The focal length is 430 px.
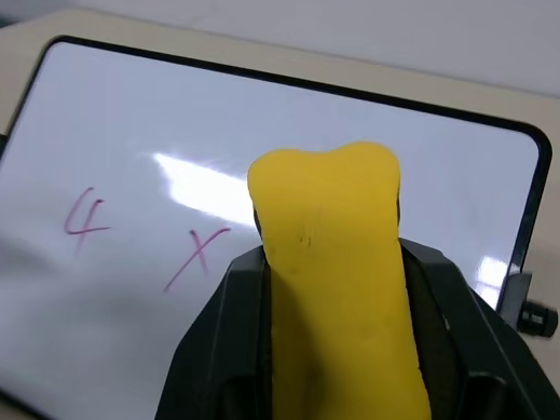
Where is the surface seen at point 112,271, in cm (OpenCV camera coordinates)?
(-8.6, 3.2, 21.8)

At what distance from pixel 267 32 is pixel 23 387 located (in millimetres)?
436

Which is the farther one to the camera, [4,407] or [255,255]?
[4,407]

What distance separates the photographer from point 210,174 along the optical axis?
0.215 m

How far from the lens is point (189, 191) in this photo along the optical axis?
0.216m

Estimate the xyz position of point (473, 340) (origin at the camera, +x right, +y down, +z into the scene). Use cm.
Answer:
(3.0, 2.0, 6.3)

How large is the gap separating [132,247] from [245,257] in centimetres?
14.6

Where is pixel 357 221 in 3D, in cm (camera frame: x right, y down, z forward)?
(1.6, 0.2, 8.6)

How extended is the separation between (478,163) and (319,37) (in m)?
0.340

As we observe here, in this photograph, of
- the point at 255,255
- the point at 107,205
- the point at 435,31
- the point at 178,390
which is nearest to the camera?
the point at 178,390

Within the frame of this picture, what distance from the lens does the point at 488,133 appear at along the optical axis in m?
0.186

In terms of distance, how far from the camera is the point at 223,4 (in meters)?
0.522

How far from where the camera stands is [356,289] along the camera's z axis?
0.080 metres

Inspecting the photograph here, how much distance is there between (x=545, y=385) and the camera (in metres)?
0.059

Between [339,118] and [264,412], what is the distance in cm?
16.5

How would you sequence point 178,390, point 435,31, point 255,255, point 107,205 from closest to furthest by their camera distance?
point 178,390, point 255,255, point 107,205, point 435,31

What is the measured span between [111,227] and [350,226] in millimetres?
172

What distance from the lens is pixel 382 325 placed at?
7.8 cm

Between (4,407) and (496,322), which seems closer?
(496,322)

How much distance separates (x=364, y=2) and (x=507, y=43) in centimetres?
14.3

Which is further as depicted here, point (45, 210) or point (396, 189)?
point (45, 210)

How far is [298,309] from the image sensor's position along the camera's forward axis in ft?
0.265

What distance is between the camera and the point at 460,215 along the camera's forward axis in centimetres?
18.0
